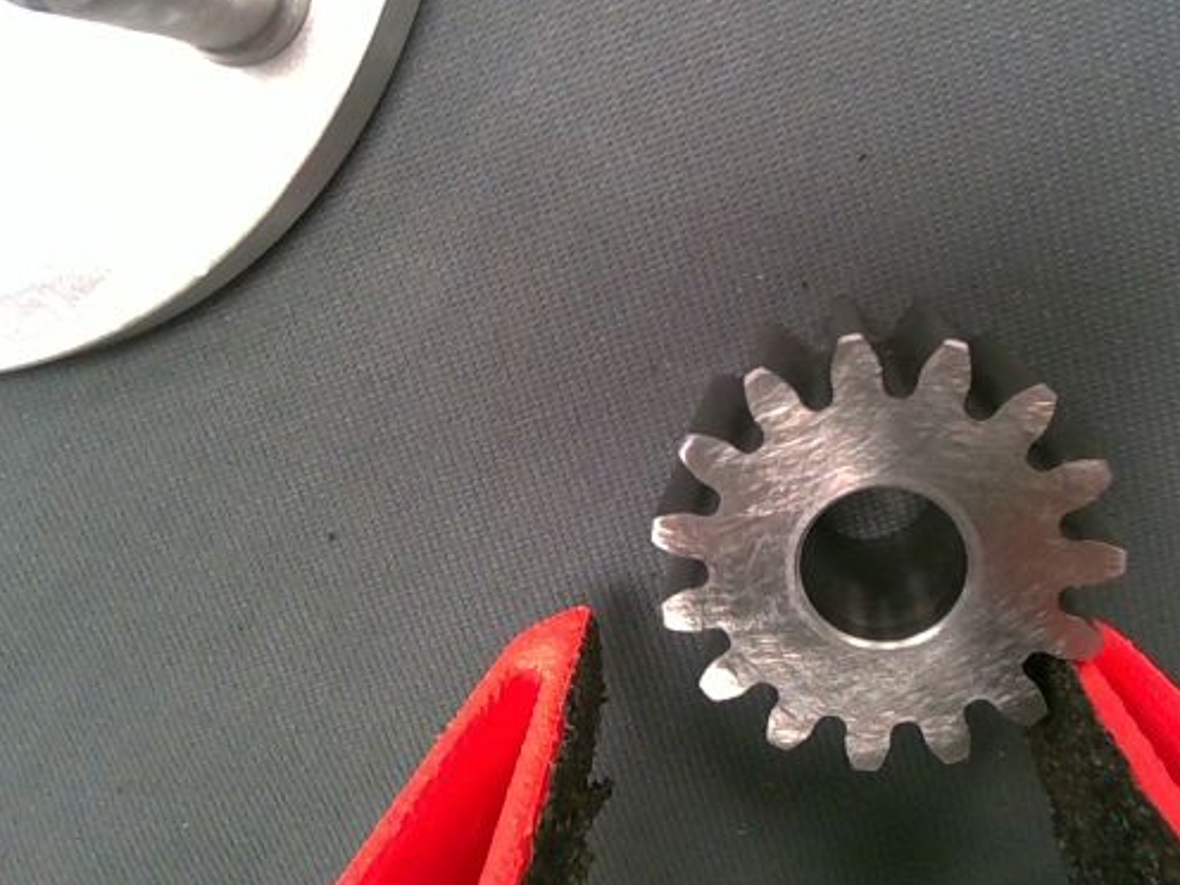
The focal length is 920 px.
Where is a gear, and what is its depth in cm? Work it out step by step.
Location: (905, 626)
Opposite edges: (775, 688), (1002, 403)
Span in pixels = √((1002 − 775)² + (688 − 403)²) = 364 px
True span ≈ 3.2 cm
Distance = focal length × true span / span in pixels = 920 × 3.2 / 364 = 8.1 cm
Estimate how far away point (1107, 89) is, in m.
0.09
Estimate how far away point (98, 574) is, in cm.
11.6
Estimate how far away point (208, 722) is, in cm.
12.0
